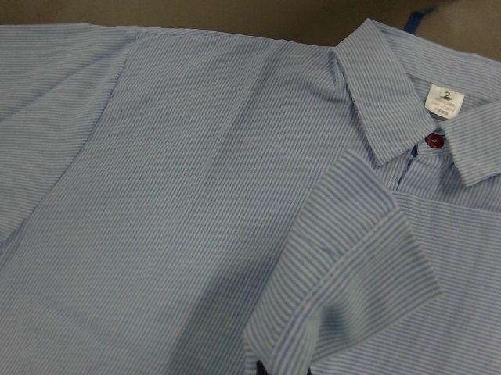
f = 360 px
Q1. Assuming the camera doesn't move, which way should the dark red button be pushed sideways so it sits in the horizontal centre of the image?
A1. left

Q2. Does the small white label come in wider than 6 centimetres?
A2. no

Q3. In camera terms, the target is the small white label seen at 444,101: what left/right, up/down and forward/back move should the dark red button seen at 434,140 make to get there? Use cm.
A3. 1.2 right, then 3.1 up, then 0.8 forward

